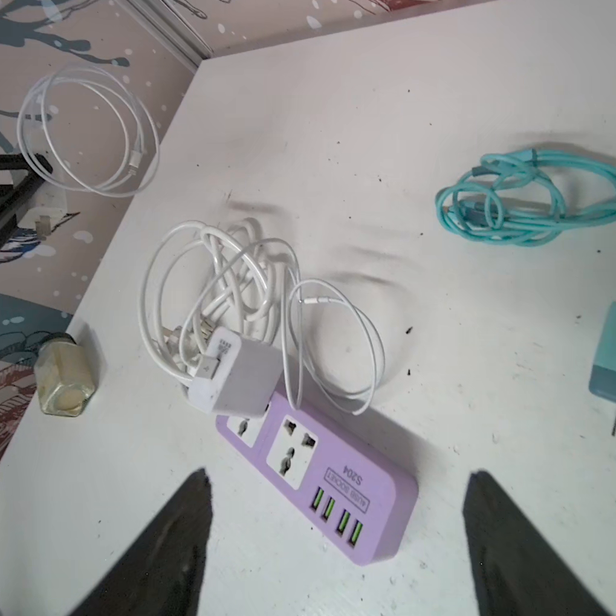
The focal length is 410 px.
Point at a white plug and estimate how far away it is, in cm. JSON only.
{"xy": [239, 373], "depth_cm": 27.1}
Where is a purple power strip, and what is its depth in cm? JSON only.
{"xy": [339, 482], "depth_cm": 24.9}
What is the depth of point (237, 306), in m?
0.382
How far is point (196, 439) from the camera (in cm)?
37.1
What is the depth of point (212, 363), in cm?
27.1
